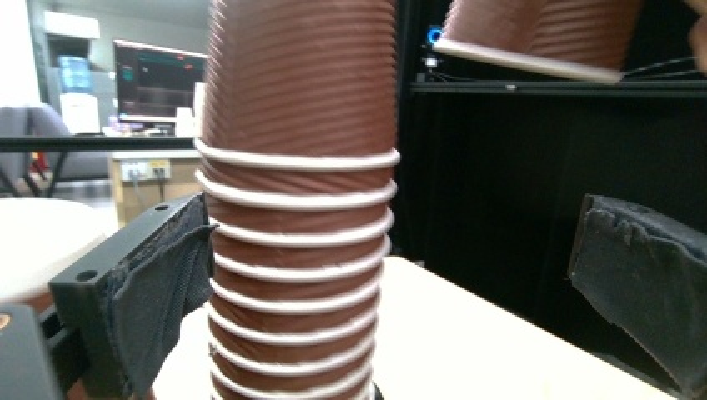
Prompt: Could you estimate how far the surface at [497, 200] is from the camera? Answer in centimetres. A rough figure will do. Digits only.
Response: 136

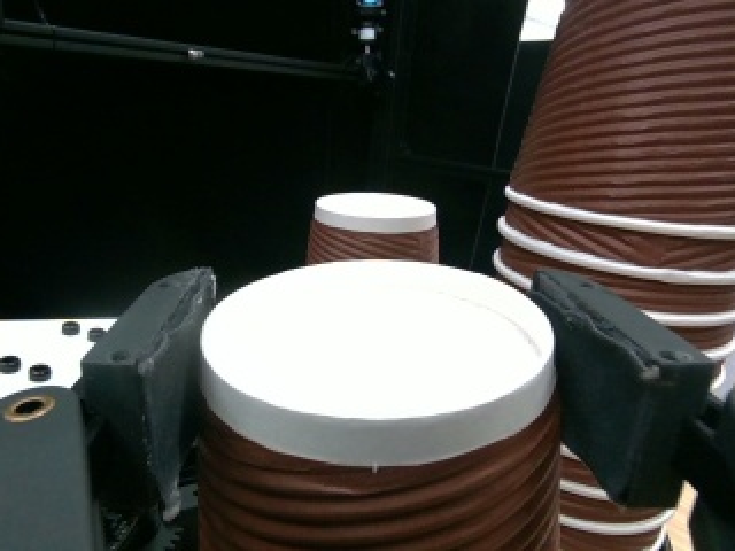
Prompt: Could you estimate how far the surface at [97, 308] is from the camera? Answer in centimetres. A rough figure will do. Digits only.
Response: 109

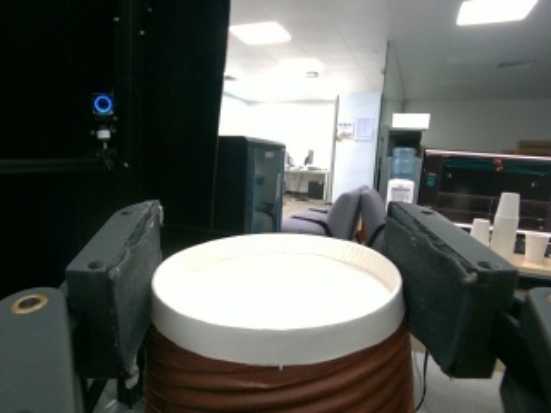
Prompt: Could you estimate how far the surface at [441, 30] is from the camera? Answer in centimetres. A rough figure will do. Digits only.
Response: 408

